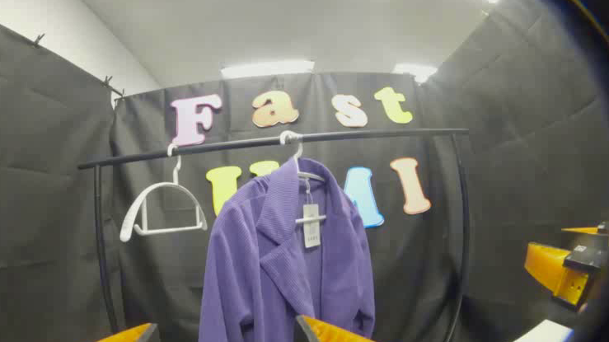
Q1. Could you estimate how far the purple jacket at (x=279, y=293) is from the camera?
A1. Roughly 40.1 centimetres

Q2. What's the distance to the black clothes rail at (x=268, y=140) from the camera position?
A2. Roughly 54.5 centimetres

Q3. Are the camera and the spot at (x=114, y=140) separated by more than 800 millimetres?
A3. Yes

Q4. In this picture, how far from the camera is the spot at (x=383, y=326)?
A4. Roughly 88.6 centimetres

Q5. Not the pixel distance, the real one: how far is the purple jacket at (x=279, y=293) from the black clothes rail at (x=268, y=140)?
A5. Roughly 34.0 centimetres

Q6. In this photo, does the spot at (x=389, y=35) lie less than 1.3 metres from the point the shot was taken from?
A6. No

